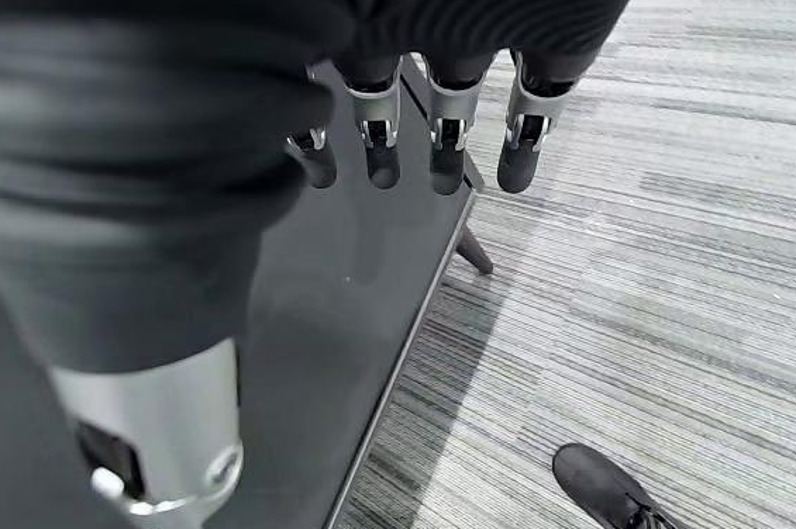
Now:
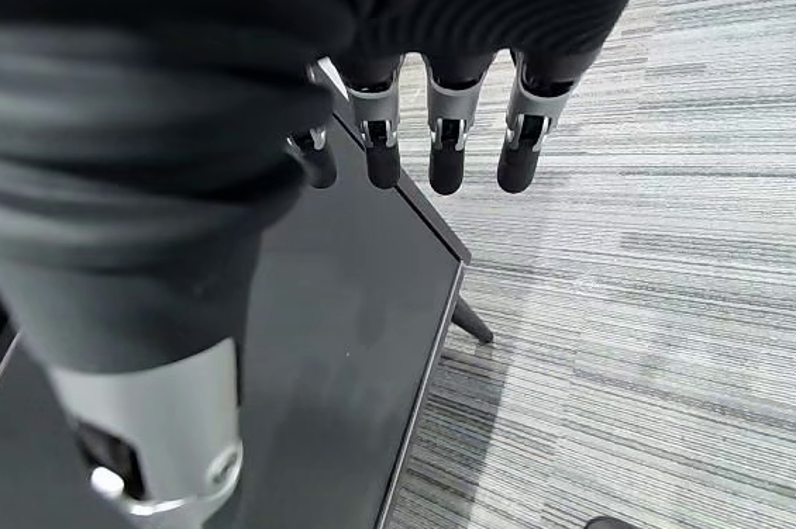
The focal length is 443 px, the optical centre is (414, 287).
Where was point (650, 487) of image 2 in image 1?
[624, 422]
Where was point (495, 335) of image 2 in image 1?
[495, 267]
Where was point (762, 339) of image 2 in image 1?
[765, 296]
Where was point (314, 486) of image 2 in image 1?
[308, 395]
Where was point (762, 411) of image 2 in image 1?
[749, 365]
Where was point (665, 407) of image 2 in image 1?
[654, 351]
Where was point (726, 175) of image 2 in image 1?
[765, 119]
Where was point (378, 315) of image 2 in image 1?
[382, 237]
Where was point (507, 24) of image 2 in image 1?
on the gripper
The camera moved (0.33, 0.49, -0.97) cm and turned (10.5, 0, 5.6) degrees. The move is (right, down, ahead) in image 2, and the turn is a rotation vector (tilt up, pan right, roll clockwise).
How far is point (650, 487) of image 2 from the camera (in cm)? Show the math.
Same point in image 1: (624, 422)
Lens distortion: small
Corrected for the turn = (624, 422) rotated by (-10.5, 0, -5.6) degrees = (657, 493)
Disparity in x = 657 - 650 = 7 px, too small to triangulate
Depth: about 51.9 cm
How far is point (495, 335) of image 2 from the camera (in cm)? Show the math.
Same point in image 1: (495, 267)
Lens distortion: small
Corrected for the turn = (495, 267) rotated by (-10.5, 0, -5.6) degrees = (497, 341)
Disparity in y = 341 - 335 = 6 px, too small to triangulate
Depth: about 67.8 cm
